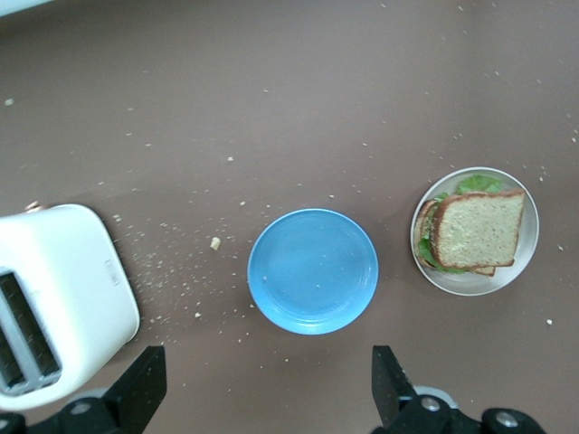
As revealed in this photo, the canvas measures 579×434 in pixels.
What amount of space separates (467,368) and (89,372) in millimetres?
567

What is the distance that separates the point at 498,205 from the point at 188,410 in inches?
22.86

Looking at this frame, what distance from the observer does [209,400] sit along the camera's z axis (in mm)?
582

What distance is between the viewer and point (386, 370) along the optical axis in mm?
125

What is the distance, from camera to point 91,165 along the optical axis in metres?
0.522

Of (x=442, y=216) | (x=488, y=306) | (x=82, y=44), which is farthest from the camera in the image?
(x=488, y=306)

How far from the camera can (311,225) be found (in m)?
0.532

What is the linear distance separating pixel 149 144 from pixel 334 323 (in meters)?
0.392

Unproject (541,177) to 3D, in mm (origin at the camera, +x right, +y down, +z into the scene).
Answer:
(388, -68, 541)

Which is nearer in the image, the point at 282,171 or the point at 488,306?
the point at 282,171

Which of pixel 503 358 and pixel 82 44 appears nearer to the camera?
pixel 82 44

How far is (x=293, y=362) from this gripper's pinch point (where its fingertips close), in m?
0.445

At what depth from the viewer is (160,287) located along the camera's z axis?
0.552 metres

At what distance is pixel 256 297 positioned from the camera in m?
0.533

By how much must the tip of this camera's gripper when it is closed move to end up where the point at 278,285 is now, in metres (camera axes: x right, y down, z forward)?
(-0.012, 0.038, 0.385)

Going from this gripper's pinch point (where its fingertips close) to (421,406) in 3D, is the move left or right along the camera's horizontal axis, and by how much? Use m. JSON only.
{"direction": "right", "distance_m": 0.048}

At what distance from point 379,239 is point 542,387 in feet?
1.271

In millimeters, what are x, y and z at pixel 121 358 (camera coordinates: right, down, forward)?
(-279, 224, 567)

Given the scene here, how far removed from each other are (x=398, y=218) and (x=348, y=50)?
26.2cm

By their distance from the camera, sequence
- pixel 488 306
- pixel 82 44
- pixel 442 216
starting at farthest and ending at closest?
1. pixel 488 306
2. pixel 82 44
3. pixel 442 216

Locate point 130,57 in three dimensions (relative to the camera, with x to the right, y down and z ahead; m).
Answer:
(-0.234, -0.237, 0.502)

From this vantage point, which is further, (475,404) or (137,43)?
(475,404)

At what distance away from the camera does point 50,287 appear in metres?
0.389

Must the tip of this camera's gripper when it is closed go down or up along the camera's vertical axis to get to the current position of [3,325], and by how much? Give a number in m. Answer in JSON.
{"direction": "down", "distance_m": 0.055}

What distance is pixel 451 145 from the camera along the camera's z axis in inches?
20.95

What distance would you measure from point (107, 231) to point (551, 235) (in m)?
0.699

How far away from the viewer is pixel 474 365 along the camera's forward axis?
1.916ft
